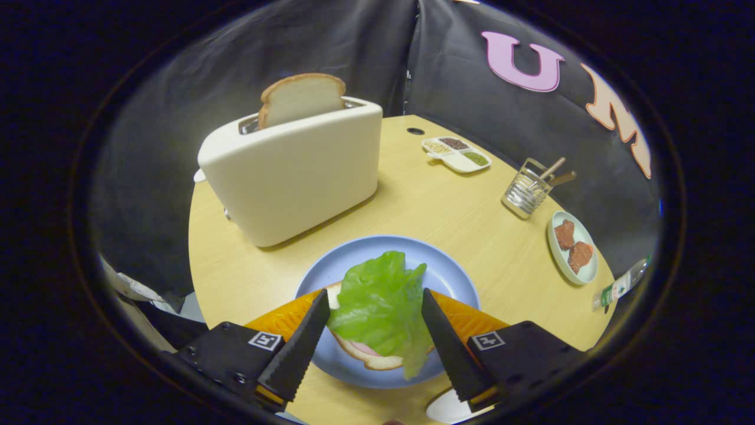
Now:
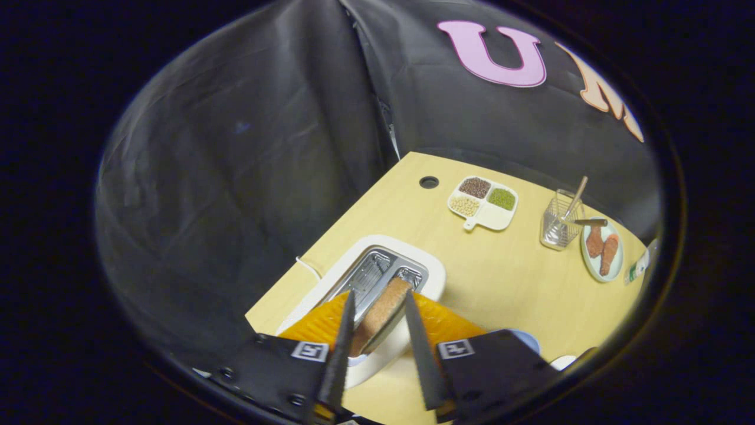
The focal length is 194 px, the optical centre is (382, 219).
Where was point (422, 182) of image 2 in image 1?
[410, 129]
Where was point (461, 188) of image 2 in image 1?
[441, 139]
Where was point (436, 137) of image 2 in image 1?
[441, 110]
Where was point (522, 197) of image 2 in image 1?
[496, 166]
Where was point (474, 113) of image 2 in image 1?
[481, 97]
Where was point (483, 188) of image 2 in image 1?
[460, 146]
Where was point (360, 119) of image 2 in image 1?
[384, 76]
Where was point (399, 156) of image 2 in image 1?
[403, 114]
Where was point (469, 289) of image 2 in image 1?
[409, 200]
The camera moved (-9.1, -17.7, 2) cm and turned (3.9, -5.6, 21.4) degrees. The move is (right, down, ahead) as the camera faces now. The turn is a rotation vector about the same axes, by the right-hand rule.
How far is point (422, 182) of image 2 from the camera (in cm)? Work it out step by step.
In image 1: (410, 129)
Lens distortion: too large to triangulate
Depth ~ 53.0 cm
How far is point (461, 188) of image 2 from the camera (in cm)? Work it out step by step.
In image 1: (441, 139)
Lens distortion: too large to triangulate
Depth ~ 45.3 cm
